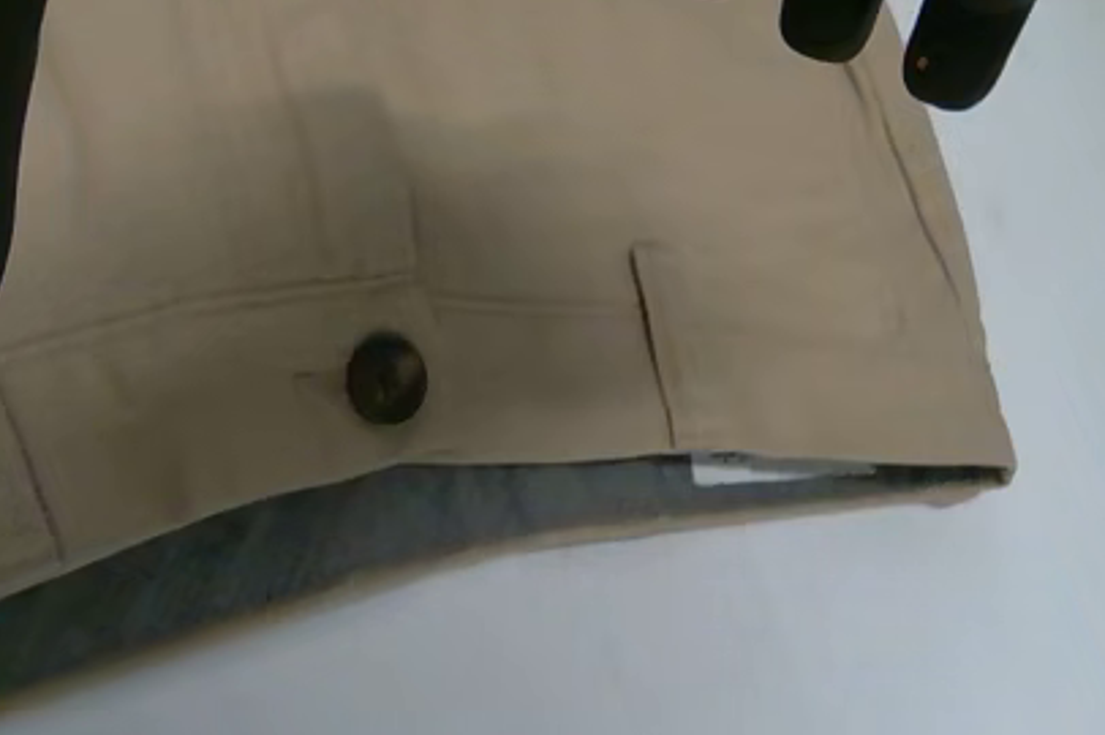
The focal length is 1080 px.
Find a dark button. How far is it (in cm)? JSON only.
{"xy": [385, 371], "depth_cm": 21.6}
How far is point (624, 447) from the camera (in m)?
0.25
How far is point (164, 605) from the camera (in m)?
0.19
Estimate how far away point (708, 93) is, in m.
0.33
